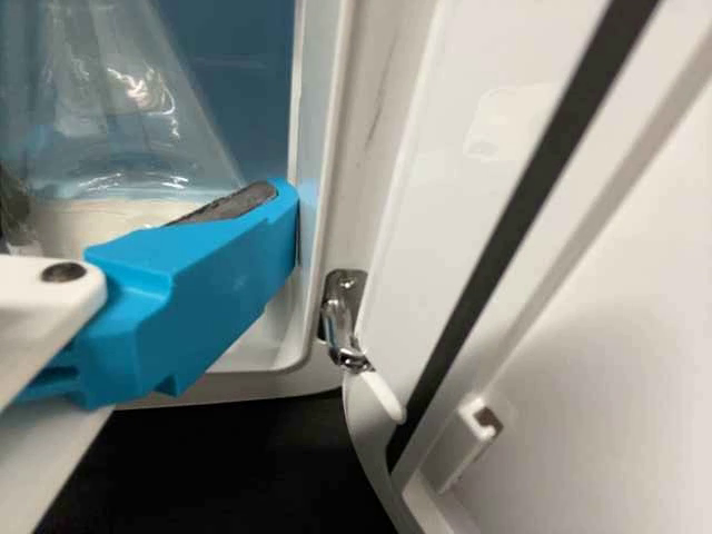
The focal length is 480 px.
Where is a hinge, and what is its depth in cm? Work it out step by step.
Pixel: (345, 284)
Edge pixels: (341, 269), (347, 369)
Size in the image = sqrt((347 - 341)**2 + (369 - 269)**2) = 100 px
Physical size ~ 2.8 cm
Depth = focal length * physical size / size in the image = 480 * 2.8 / 100 = 13.4 cm
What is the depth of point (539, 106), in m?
0.07
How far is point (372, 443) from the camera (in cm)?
15.0
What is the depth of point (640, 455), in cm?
7.5
